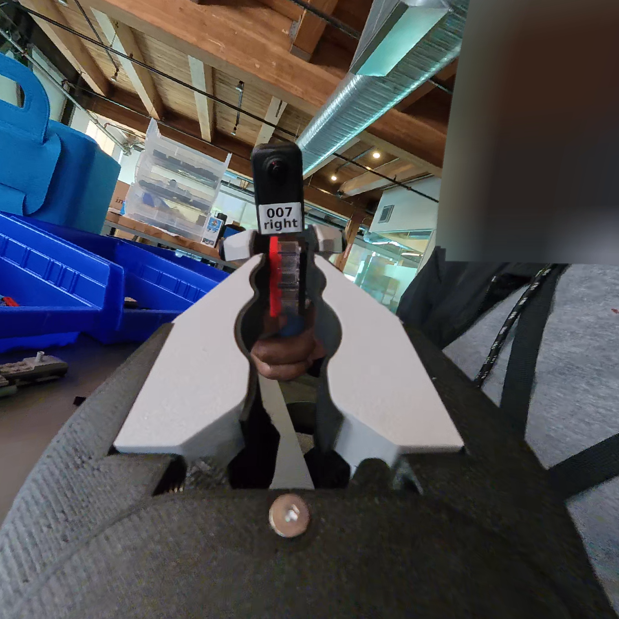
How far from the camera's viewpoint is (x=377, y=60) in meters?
2.07

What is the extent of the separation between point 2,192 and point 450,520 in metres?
0.72

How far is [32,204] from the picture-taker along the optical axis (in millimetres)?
511

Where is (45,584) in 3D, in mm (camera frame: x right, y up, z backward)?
(-35, -36, -43)

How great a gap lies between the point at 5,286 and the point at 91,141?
297 mm

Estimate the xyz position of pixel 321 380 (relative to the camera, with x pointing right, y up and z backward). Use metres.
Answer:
(0.002, -0.016, -0.078)

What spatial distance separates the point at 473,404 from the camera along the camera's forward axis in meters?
0.08

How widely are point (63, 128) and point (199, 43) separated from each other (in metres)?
3.69

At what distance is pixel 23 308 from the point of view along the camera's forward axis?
0.945 feet

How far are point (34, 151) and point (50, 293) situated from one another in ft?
0.97

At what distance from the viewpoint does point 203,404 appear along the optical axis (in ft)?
0.23

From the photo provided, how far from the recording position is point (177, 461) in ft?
0.20

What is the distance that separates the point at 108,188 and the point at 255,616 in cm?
88.5

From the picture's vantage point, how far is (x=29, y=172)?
49.7cm

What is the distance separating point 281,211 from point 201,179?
1627 millimetres

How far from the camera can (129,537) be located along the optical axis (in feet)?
0.16

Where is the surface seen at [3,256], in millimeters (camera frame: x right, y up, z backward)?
(-411, 72, -406)

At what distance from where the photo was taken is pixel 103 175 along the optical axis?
64.8 cm
